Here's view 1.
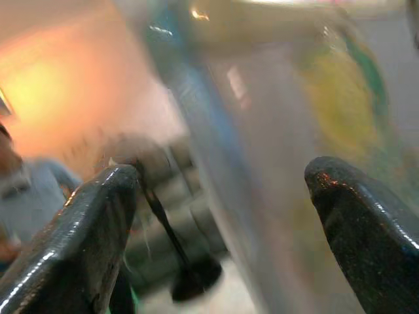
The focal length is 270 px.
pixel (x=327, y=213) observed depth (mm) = 87
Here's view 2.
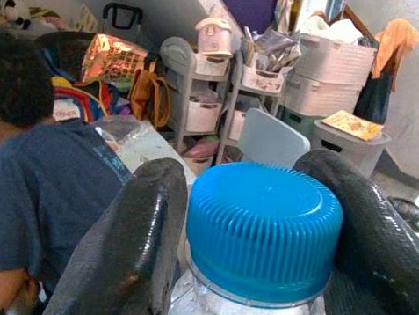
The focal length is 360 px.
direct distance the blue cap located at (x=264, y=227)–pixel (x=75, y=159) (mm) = 602
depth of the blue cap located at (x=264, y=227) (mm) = 66
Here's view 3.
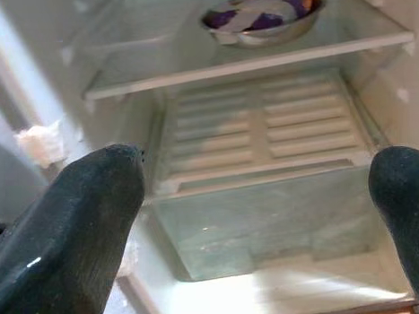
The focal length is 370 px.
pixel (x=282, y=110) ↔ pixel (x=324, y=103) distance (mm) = 69
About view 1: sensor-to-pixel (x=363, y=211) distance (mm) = 67
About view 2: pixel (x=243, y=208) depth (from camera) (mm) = 70
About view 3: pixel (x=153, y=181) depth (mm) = 538
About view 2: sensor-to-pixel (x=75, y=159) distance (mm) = 618
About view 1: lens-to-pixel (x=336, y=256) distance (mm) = 83
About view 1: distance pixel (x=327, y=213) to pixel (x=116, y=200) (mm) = 67
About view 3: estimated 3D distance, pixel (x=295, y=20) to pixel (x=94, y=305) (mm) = 415
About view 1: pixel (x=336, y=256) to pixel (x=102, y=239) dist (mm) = 69
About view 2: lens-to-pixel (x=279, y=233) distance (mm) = 65
